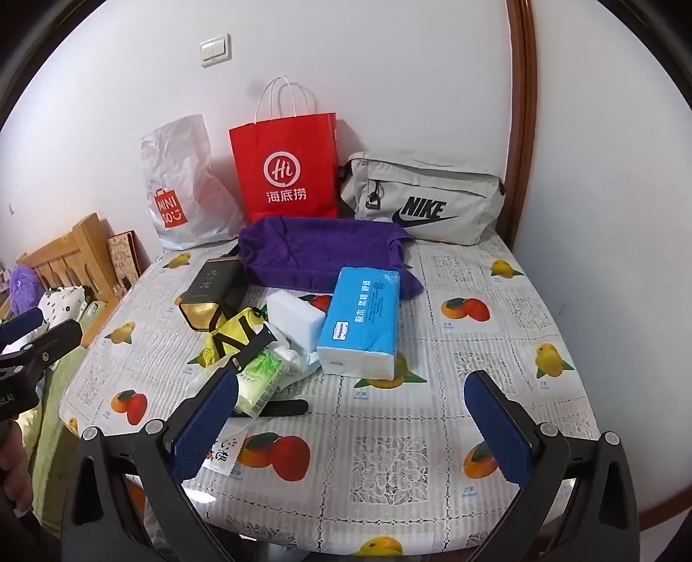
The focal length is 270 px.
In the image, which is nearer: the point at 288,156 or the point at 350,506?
the point at 350,506

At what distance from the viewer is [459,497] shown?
0.624 ft

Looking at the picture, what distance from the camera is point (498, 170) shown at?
0.619m

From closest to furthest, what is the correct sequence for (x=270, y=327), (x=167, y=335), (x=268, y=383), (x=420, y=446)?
(x=420, y=446)
(x=268, y=383)
(x=270, y=327)
(x=167, y=335)

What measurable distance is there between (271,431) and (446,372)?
22.4 centimetres

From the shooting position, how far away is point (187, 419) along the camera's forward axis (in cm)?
6.5

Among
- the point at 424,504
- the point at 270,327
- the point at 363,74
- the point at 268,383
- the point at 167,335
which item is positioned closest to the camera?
the point at 424,504

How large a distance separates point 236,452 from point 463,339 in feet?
1.081

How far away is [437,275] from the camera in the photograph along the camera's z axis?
0.470 meters

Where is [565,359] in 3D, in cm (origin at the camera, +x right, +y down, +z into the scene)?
(32.4, 10.0, 29.9)

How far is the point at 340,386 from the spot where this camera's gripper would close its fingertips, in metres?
0.192

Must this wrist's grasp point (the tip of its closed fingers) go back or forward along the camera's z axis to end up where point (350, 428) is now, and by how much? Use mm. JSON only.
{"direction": "forward", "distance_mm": 135}

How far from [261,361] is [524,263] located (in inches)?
28.45

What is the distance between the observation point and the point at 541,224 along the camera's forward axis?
55.0cm

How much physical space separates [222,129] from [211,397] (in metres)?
0.738

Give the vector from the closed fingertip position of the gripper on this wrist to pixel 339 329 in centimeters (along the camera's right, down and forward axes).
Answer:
(-1.5, 0.4, 17.4)

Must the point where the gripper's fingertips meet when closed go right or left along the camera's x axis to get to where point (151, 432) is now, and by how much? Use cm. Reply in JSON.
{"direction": "left", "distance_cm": 6.1}

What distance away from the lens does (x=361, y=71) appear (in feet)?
1.562

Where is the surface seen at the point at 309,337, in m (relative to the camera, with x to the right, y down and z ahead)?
(-0.051, 0.053, 0.318)

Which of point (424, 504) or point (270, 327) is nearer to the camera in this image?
point (424, 504)

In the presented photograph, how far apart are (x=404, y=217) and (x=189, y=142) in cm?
50.0

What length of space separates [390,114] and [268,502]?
0.767 m

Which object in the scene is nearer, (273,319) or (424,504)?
(424,504)

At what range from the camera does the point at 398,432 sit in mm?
258

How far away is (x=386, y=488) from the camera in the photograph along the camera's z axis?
20.7 centimetres

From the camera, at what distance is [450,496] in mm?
192

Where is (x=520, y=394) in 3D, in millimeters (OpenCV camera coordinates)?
(214, 128, 271)
